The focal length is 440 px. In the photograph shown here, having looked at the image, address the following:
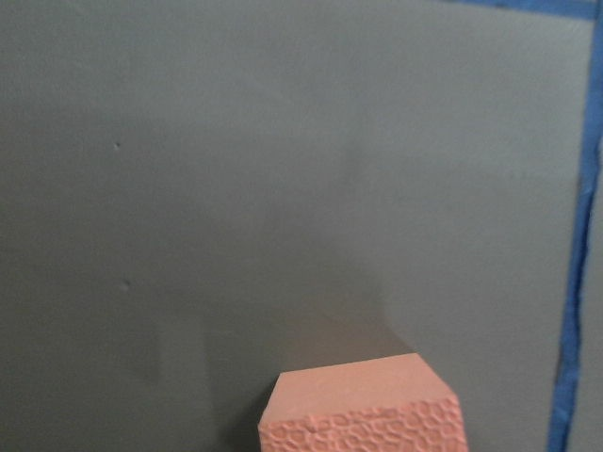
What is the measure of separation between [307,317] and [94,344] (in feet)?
0.31

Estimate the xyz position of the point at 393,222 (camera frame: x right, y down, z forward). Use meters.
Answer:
(0.040, -0.003, 0.190)

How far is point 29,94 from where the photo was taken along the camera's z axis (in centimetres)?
20.2

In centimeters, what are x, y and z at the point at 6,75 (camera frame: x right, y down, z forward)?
(-13.8, -7.2, 20.4)

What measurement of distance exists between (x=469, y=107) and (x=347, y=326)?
4.31 inches

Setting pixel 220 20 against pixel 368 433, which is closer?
pixel 368 433

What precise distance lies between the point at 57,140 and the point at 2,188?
0.108 feet

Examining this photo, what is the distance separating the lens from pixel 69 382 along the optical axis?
0.625 ft

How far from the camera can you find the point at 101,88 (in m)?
0.20

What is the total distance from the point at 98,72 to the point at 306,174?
0.352 ft

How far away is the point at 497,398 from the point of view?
0.598 ft

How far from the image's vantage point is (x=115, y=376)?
19.0 centimetres

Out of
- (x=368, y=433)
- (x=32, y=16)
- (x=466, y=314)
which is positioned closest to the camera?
(x=368, y=433)

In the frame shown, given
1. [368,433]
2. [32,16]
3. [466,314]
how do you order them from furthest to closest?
[32,16], [466,314], [368,433]

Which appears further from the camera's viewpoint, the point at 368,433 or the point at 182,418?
the point at 182,418

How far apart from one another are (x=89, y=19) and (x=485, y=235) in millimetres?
206

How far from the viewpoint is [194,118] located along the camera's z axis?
0.649 feet

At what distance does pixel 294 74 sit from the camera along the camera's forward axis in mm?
197

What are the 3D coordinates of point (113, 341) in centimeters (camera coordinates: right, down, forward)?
(-8.2, 4.9, 19.1)

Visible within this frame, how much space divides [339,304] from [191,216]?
0.08 m

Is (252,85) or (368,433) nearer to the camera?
(368,433)

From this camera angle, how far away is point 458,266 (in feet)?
0.61

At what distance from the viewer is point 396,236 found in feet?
0.62
